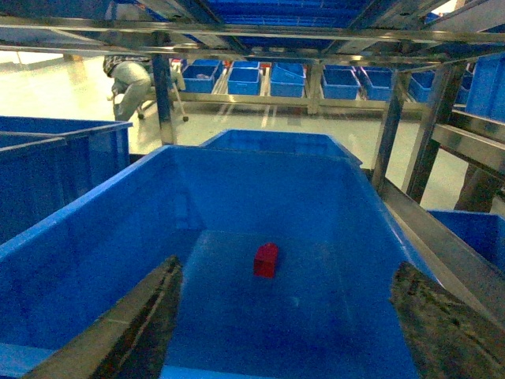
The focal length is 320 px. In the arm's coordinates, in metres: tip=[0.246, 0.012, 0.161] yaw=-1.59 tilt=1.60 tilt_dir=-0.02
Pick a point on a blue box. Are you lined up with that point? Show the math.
Blue box: at (88, 242)
Where the gripper would land, going straight down: below the picture
Error right in the picture ≈ -0.185 m
Error up in the picture ≈ 0.182 m
Picture right, in the arm's axes = (cos(yaw), sin(yaw)) = (cos(-1.59), sin(-1.59)) = (-0.019, -1.000)
Picture up, in the arm's axes = (-sin(yaw), cos(yaw)) = (1.000, -0.019)
Move = error right × picture right + error up × picture up = -0.185 × (-0.019, -1.000) + 0.182 × (1.000, -0.019) = (0.186, 0.182) m
Target = tip + move = (0.246, 0.012) + (0.186, 0.182) = (0.432, 0.194) m
Distance to move = √(0.186² + 0.182²) = 0.260 m
Lined up (within 0.02 m)? 0.260 ≥ 0.02, so no
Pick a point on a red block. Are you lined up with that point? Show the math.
Red block: at (265, 260)
Where the gripper would land, going straight down: below the picture
Error right in the picture ≈ 0.003 m
Error up in the picture ≈ 0.303 m
Picture right, in the arm's axes = (cos(yaw), sin(yaw)) = (cos(-1.59), sin(-1.59)) = (-0.019, -1.000)
Picture up, in the arm's axes = (-sin(yaw), cos(yaw)) = (1.000, -0.019)
Move = error right × picture right + error up × picture up = 0.003 × (-0.019, -1.000) + 0.303 × (1.000, -0.019) = (0.303, -0.009) m
Target = tip + move = (0.246, 0.012) + (0.303, -0.009) = (0.549, 0.003) m
Distance to move = √(0.303² + (-0.009)²) = 0.303 m
Lined up (within 0.02 m)? 0.303 ≥ 0.02, so no
